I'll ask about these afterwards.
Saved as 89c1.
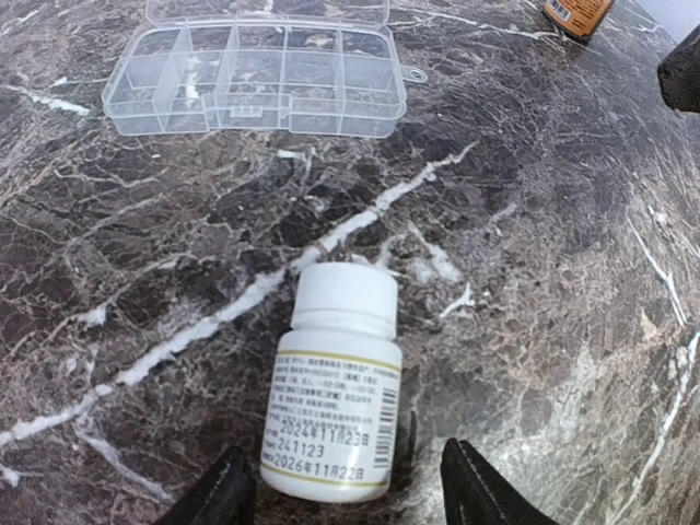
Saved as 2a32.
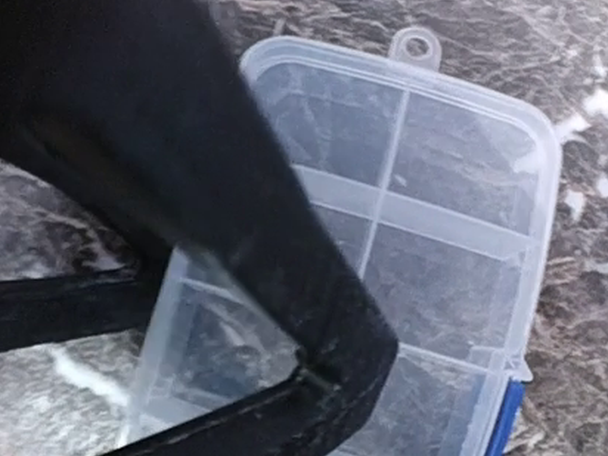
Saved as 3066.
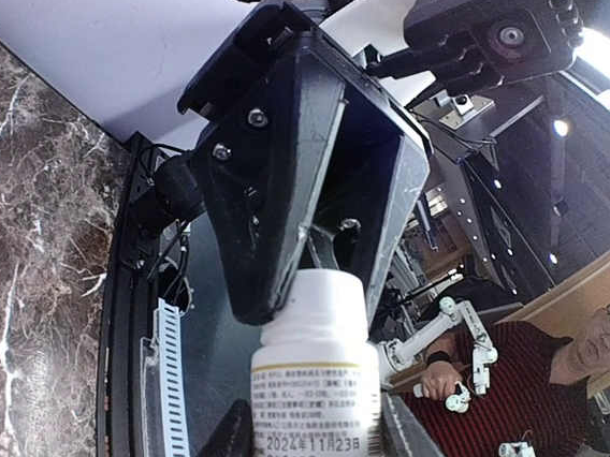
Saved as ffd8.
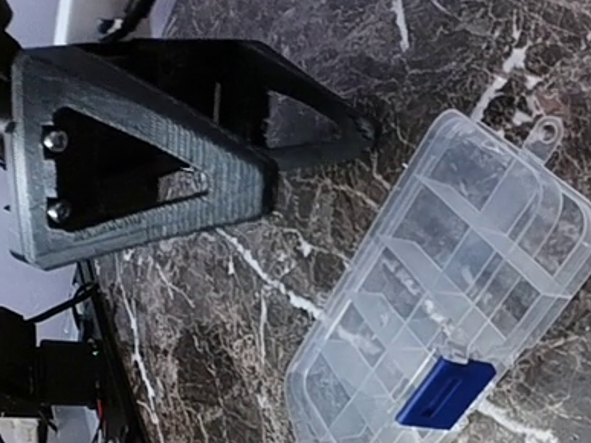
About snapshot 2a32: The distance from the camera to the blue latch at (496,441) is 0.078 metres.
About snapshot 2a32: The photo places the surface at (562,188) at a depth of 0.109 metres.
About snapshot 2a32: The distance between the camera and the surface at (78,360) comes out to 0.103 metres.
